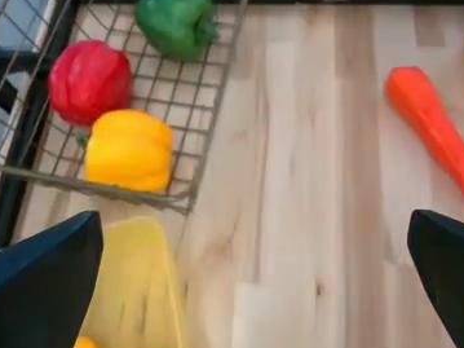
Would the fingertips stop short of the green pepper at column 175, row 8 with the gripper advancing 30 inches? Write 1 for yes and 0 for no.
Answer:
0
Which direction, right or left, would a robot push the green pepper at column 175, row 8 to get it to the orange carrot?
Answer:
Right
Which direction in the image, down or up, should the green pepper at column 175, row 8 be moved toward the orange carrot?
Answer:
Down
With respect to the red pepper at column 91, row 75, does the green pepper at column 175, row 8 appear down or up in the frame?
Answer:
Up
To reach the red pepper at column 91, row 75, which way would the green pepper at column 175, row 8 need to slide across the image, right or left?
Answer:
Left
